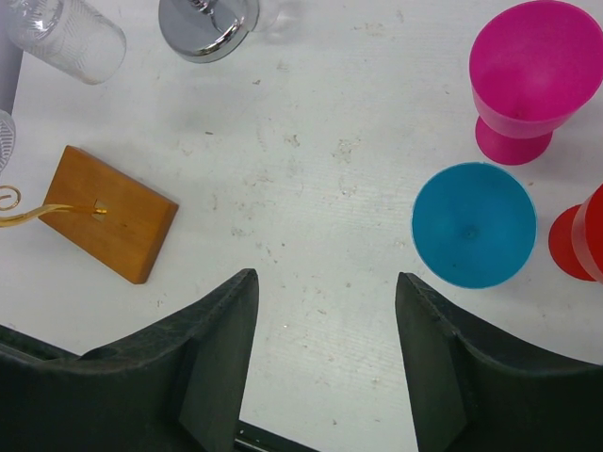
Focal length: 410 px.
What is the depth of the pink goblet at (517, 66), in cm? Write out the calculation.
True size ≈ 8.2 cm
Opposite edges: (479, 33), (571, 114)
Size in pixels = √((571 - 479)² + (114 - 33)²) = 123 px
Depth = focal length · true size / size in pixels = 410 · 8.2 / 123 = 27.3 cm
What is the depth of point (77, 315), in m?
0.595
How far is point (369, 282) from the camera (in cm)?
46.1
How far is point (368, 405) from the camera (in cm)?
45.1
